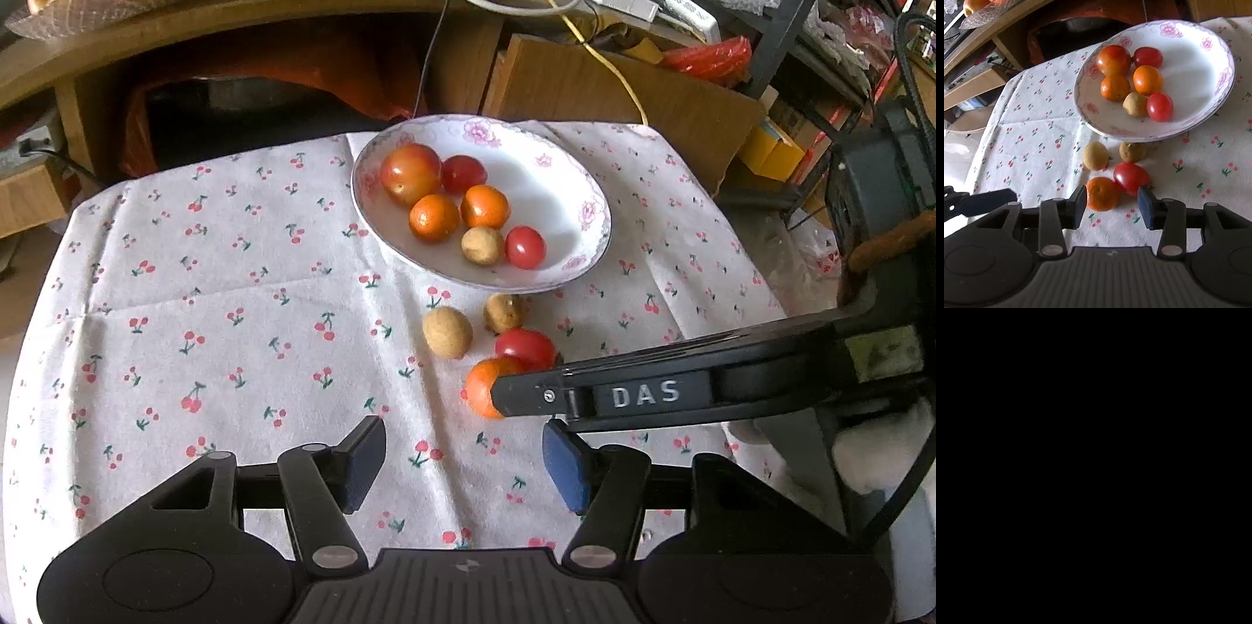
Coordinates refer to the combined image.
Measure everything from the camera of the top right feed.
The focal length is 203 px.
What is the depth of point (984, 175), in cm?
28.1
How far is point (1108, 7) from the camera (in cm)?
32.3
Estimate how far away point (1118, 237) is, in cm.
16.7
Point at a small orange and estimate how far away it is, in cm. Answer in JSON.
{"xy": [1102, 194], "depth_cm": 16.6}
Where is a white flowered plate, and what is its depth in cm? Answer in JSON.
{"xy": [1223, 82], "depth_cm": 16.3}
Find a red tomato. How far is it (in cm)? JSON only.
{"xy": [1130, 177], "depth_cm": 16.7}
